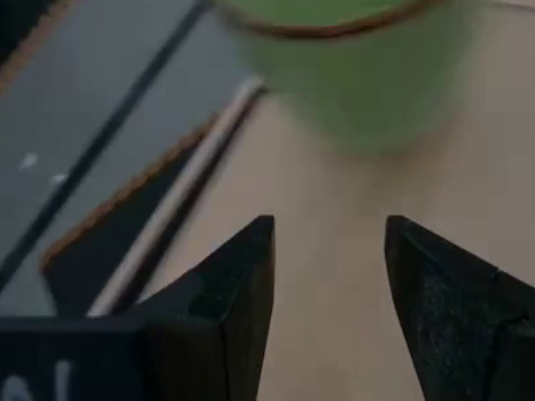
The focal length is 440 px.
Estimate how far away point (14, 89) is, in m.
1.71
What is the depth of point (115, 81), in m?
1.59
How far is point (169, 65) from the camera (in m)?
1.56
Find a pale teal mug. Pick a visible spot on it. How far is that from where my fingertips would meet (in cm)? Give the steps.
Where the fingertips would meet: pixel (338, 239), depth ~ 11.0 cm
Pale teal mug: pixel (341, 56), depth ~ 12.0 cm
Forward = object depth - fingertip depth = 12.0 - 11.0 = 1.0 cm
Right of the fingertips ~ 0.2 cm
Down from the fingertips ~ -4.9 cm
Straight-line distance = sqrt(forward**2 + right**2 + down**2) = sqrt(1.0**2 + 0.2**2 + (-4.9)**2) = 5.0 cm
